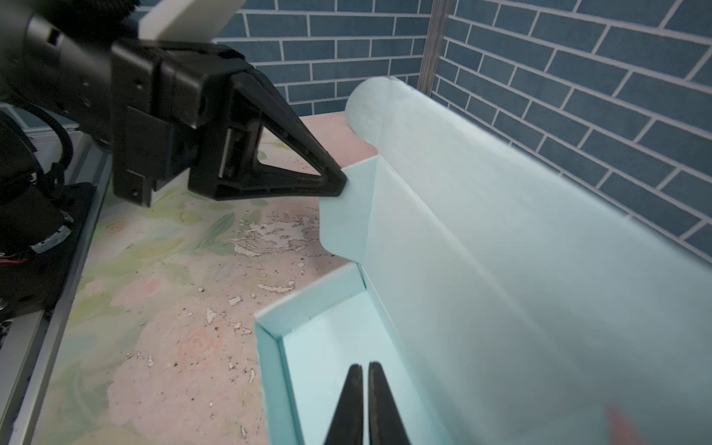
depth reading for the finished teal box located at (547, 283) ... 79 mm
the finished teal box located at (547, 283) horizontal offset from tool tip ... 59 mm to the right
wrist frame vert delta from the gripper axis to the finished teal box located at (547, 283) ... 39 mm up
